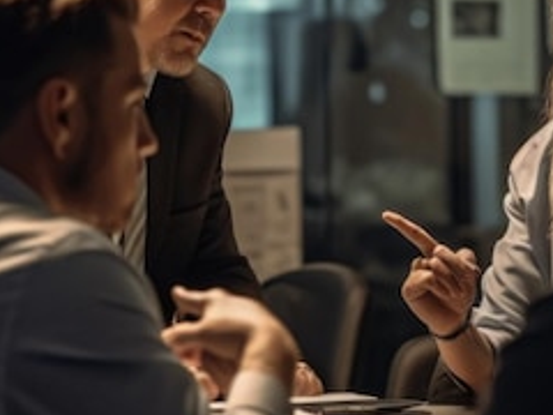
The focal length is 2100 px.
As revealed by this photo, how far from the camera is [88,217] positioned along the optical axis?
236 centimetres

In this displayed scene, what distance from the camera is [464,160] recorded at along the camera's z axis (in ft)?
24.5

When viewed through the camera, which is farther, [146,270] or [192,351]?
[146,270]

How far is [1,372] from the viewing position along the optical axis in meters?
2.14

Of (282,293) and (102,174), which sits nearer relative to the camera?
(102,174)

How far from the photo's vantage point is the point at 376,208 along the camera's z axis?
7275 mm

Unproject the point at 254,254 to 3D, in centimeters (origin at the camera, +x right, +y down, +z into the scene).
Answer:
(-7, 16, 703)

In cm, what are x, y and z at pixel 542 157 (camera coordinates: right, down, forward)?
(51, -9, 398)

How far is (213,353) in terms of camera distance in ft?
8.02

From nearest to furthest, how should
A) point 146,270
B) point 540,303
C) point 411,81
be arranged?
point 540,303
point 146,270
point 411,81

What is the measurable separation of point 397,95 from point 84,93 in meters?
5.03

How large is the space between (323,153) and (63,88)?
4873 millimetres

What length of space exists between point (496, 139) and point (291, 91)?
2.83 ft

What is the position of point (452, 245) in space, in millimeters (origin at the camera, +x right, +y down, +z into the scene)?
(624, 135, 7424)

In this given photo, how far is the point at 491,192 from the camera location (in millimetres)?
7562

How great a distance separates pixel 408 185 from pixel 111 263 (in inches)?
206

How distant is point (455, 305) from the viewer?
3.57 m

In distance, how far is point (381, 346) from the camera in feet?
23.7

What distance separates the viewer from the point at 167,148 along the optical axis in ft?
13.1

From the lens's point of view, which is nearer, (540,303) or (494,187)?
(540,303)

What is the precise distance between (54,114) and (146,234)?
168 cm

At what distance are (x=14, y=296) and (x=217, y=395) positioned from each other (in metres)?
1.19

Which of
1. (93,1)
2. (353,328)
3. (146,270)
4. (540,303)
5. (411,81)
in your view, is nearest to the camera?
(540,303)
